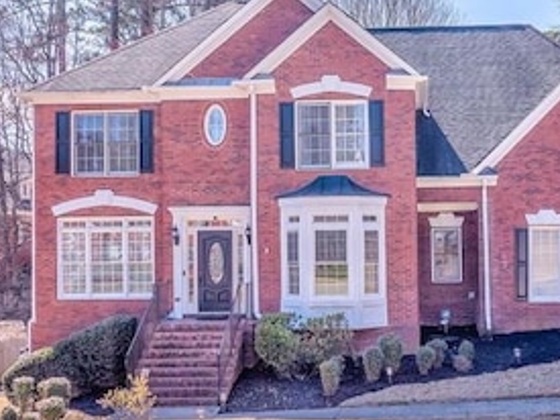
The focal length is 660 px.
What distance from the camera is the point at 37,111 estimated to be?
699 inches

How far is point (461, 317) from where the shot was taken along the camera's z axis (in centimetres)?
1701

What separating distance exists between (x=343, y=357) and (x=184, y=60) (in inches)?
324

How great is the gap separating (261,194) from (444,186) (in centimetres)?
473

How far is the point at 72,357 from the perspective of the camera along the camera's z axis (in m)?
14.6

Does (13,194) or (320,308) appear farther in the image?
(13,194)

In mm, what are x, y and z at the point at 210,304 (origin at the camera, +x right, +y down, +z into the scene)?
(-1634, 2351, 16600)

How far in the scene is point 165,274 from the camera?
1666 centimetres

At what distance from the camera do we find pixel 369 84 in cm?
1569

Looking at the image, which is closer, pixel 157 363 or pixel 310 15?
pixel 157 363

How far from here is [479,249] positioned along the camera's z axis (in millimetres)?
16667

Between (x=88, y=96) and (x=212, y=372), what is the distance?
7852 millimetres

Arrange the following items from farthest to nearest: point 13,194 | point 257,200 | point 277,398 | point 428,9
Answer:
point 428,9, point 13,194, point 257,200, point 277,398

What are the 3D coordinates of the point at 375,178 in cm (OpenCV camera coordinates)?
(231, -74, 1557)

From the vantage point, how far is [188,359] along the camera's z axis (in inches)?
559

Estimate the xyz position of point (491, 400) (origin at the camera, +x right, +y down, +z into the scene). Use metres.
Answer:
(3.81, 3.43, 11.32)

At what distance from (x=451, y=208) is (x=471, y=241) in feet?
3.54

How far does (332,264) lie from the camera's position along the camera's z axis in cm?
1526

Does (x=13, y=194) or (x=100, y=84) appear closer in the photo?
(x=100, y=84)

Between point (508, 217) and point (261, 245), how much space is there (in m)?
6.30

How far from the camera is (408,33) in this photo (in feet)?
70.6

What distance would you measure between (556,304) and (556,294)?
0.86 feet

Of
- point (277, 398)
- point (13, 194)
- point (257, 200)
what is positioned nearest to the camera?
point (277, 398)
